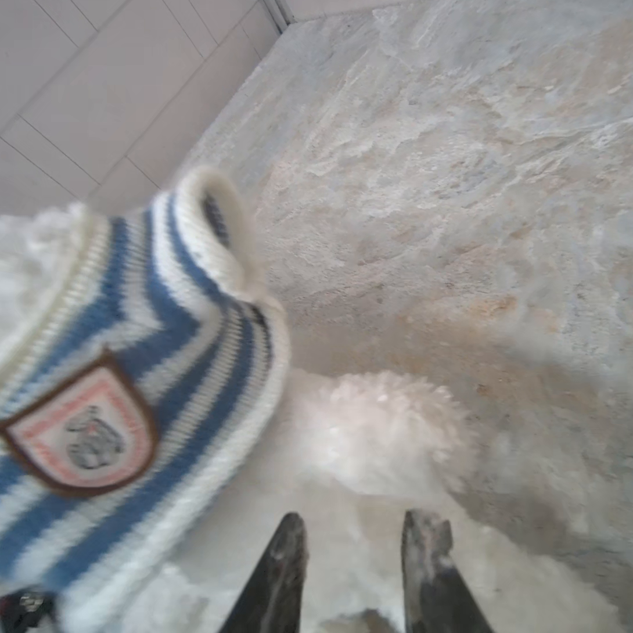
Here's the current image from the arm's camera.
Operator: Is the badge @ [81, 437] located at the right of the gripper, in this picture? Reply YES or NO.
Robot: NO
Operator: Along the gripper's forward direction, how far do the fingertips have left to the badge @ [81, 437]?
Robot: 25 mm
